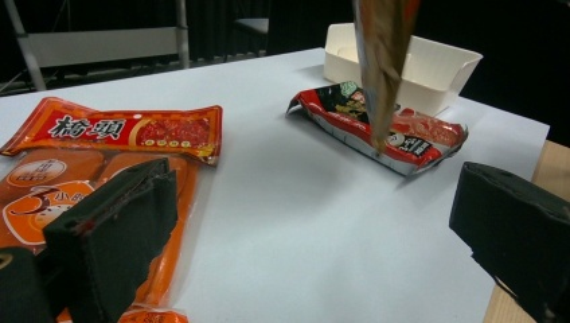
(1) is point x=434, y=105 nearer to camera compared to point x=100, y=35
Reply YES or NO.
Solution: YES.
(2) Depth to point x=287, y=12, please. Use meters. Number only.
Solution: 1.44
(3) Depth reading at point x=378, y=292, in meters? Number only.
Solution: 0.19
(4) Is point x=144, y=156 or point x=36, y=41 the nearer one?
Solution: point x=144, y=156
(5) Is point x=214, y=24 out past 1 m from the camera? Reply YES or NO.
Solution: YES.
